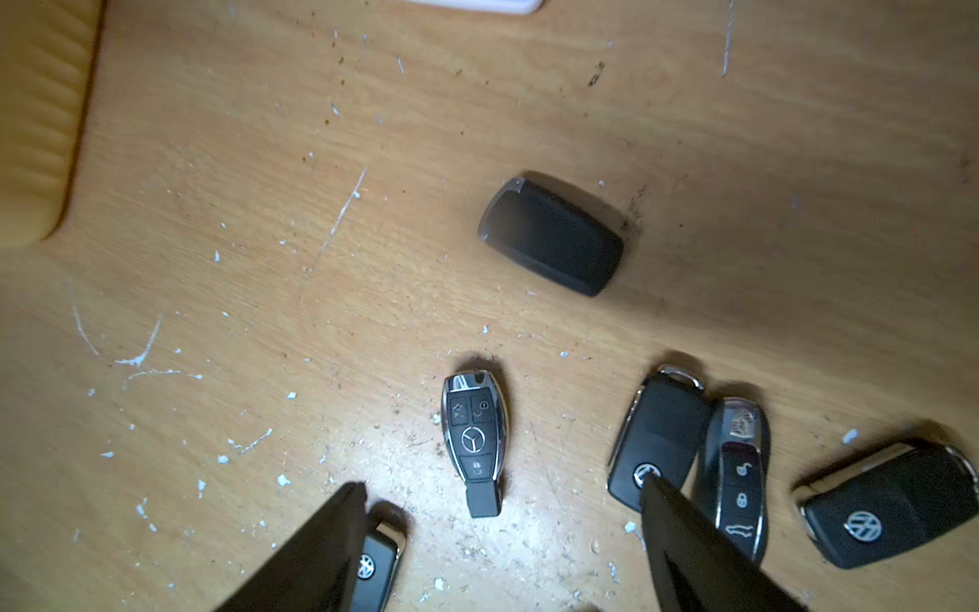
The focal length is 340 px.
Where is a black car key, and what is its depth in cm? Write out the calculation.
Location: (664, 428)
Opposite edges: (629, 506), (689, 373)
Size in the image = √((689 - 629)² + (506 - 373)²) = 146 px
Real size ≈ 6.7 cm
Distance = focal length × real size / size in the image = 340 × 6.7 / 146 = 15.6 cm
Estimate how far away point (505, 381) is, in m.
0.199
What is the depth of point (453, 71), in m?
0.208
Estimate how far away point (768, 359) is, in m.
0.171
